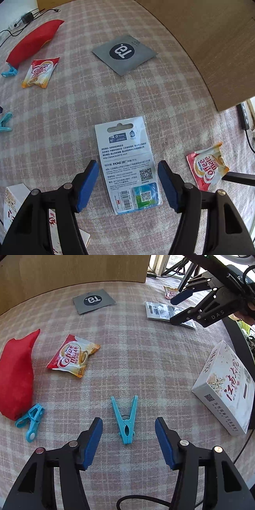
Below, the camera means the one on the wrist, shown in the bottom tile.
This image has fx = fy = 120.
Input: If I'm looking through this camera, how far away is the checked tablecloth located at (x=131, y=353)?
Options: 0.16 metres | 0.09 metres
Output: 0.16 metres
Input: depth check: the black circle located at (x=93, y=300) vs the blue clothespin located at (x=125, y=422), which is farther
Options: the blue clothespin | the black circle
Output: the black circle
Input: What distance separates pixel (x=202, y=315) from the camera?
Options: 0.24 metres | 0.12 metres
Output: 0.12 metres
